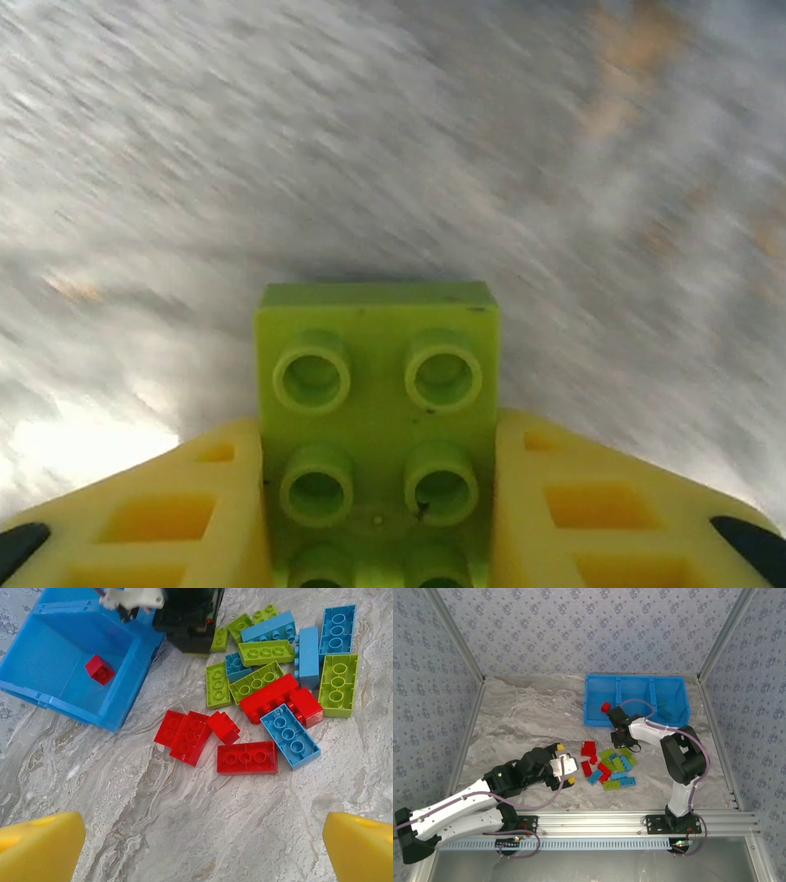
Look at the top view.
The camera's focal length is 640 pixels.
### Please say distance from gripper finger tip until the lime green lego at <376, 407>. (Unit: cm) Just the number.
1.7

